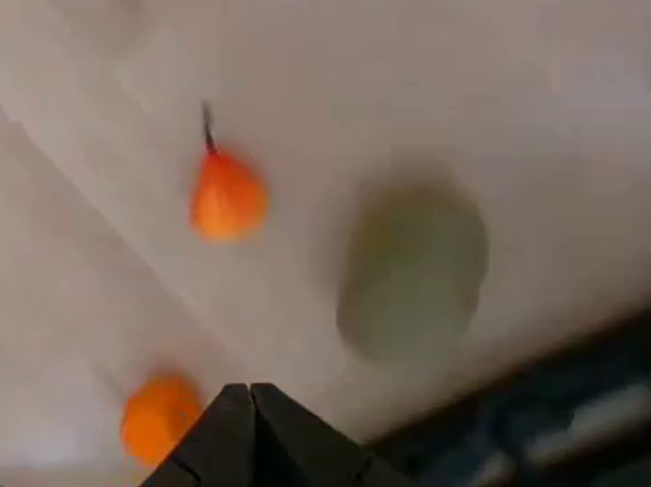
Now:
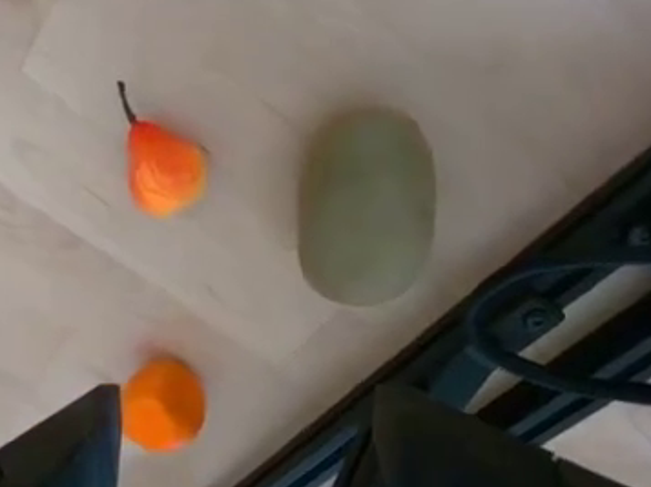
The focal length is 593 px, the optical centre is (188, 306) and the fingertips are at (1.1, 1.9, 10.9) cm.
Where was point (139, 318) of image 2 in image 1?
[160, 333]
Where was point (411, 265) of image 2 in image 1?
[445, 345]
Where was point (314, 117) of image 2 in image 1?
[383, 182]
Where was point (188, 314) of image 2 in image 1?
[210, 340]
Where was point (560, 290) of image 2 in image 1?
[576, 397]
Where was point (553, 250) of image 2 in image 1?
[578, 363]
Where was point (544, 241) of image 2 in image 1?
[567, 351]
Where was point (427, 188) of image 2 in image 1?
[476, 277]
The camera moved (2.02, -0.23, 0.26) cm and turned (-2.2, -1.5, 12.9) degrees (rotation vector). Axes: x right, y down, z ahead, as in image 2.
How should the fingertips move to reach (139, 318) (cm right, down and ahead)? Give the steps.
Same point in image 1: (160, 333)
Lens distortion: small
Corrected for the turn = (160, 333) rotated by (2.2, 1.5, -12.9) degrees = (180, 314)
Parallax in x = 180 - 139 = 41 px
Pixels from centre = 180 - 188 = -8 px
Depth = (focal length * move right - pixels from centre * move ahead) / parallax = (593 * 2.02 - (-8) * 0.26) / 41 = (1197.86 - (-2.08)) / 41 = 1199.94 / 41 = 29.3 cm
Right of the camera = (x - centre x) * depth / focal length = (139 - 188) * 29.3 / 593 = -2.4 cm
Down from the camera = (y - centre y) * depth / focal length = (318 - 306) * 29.3 / 593 = 0.6 cm
From the fingertips = (right, down, depth) - fingertips = (-2.4, 0.6, 29.3) - (1.1, 1.9, 10.9) = (-3.5, -1.3, 18.4) cm
Is that point where the fingertips would close? no
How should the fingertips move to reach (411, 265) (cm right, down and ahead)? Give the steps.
Same point in image 1: (445, 345)
Lens distortion: small
Corrected for the turn = (445, 345) rotated by (2.2, 1.5, -12.9) degrees = (463, 262)
Parallax in x = 463 - 411 = 52 px
Pixels from centre = 463 - 188 = 275 px
Depth = (focal length * move right - pixels from centre * move ahead) / parallax = (593 * 2.02 - 275 * 0.26) / 52 = (1197.86 - 71.5) / 52 = 1126.36 / 52 = 21.7 cm
Right of the camera = (x - centre x) * depth / focal length = (411 - 188) * 21.7 / 593 = 8.2 cm
Down from the camera = (y - centre y) * depth / focal length = (265 - 306) * 21.7 / 593 = -1.5 cm
From the fingertips = (right, down, depth) - fingertips = (8.2, -1.5, 21.7) - (1.1, 1.9, 10.9) = (7.1, -3.4, 10.8) cm
Is that point where the fingertips would close? no
